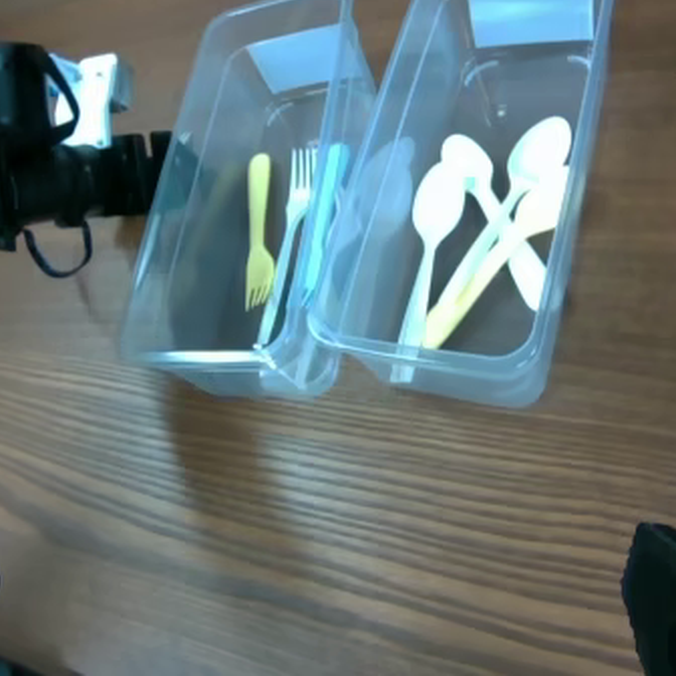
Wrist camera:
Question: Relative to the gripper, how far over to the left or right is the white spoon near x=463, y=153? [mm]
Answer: Right: 113 mm.

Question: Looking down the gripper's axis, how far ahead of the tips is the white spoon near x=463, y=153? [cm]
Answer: 42.0 cm.

